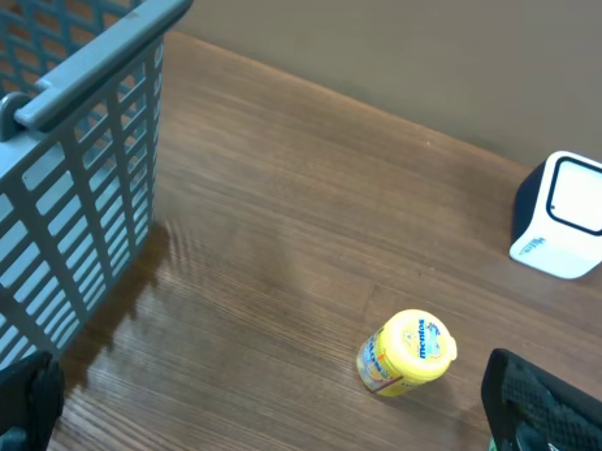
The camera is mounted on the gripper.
Operator: Quick one: depth of the spot at pixel (420, 244)?
Robot: 513 millimetres
Operator: how far away is the spot at pixel (217, 391) from the camera in this shot
Robot: 378 millimetres
Operator: Who's closer to the camera, the spot at pixel (282, 374) or the spot at pixel (399, 368)?
Robot: the spot at pixel (399, 368)
Operator: Is it the spot at pixel (447, 348) or the spot at pixel (355, 298) that's closer to the camera?
Robot: the spot at pixel (447, 348)
Operator: How far is the spot at pixel (549, 221) from where the picture was taken?
Robot: 486 millimetres
Operator: If you stretched a string from the spot at pixel (447, 348) straight to the spot at pixel (549, 221), how long would it be?
Robot: 237 millimetres
Operator: Any idea how far the spot at pixel (399, 368) is from the spot at pixel (420, 244)?
Robot: 208 millimetres
